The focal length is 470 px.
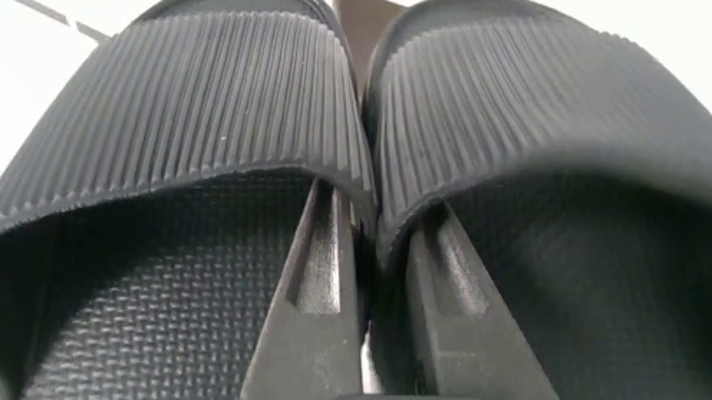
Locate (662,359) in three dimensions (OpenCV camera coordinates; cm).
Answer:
(7.1, 3.7, 11.2)

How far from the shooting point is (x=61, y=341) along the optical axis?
10.7 cm

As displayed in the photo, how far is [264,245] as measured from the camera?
0.118 meters

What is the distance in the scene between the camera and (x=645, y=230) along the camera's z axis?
0.407 ft

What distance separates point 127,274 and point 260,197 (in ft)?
0.126

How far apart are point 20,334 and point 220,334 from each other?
4.7 centimetres

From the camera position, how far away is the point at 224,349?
0.346ft

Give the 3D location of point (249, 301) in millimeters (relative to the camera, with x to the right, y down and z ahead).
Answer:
(-26, 24, 112)

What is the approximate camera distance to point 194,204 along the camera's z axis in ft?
0.401

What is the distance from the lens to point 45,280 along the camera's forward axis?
0.111 m

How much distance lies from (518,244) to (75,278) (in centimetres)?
11.2

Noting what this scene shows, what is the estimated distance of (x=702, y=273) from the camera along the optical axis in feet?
0.380

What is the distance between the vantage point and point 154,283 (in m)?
0.115

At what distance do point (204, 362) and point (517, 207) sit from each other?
3.40 inches
